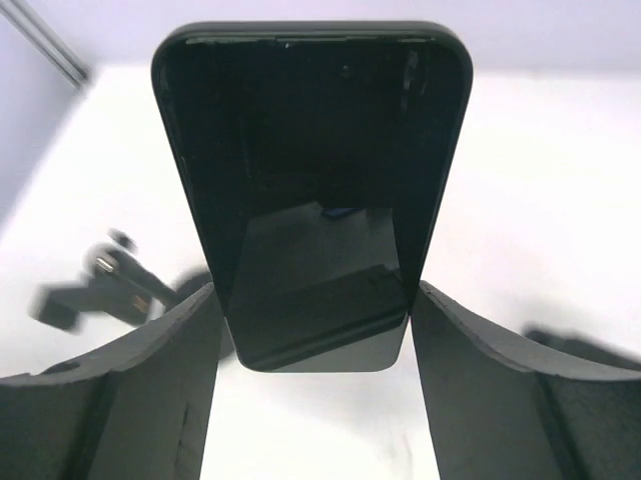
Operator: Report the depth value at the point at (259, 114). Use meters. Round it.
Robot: Around 0.09 m.
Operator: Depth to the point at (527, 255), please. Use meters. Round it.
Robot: It's roughly 0.40 m from the lens.
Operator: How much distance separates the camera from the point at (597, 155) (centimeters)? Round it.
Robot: The point at (597, 155) sits about 43 cm away.
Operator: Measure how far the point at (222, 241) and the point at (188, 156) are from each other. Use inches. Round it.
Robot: The distance is about 1 in.
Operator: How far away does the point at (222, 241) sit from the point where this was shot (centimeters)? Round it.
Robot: Around 12 cm.
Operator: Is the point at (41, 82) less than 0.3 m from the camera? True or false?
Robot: false
